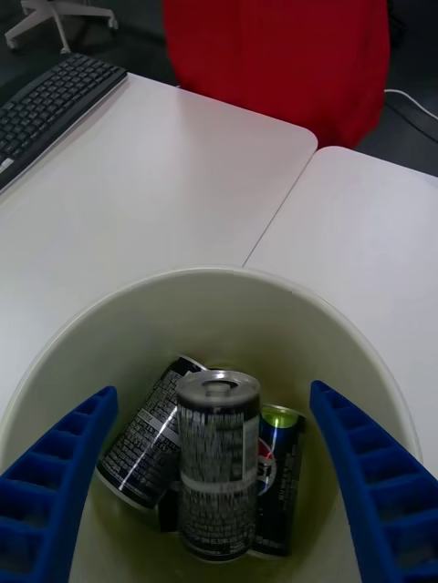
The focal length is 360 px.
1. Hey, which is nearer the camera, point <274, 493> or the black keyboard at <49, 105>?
Point <274, 493>
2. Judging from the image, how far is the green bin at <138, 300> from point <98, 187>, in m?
About 0.425 metres
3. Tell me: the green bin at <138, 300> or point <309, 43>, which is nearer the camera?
The green bin at <138, 300>
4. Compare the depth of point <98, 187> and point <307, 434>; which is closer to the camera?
Point <307, 434>
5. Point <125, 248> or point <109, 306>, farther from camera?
Point <125, 248>
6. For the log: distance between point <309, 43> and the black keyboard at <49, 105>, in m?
About 0.476 metres
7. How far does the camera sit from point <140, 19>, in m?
About 2.539 metres
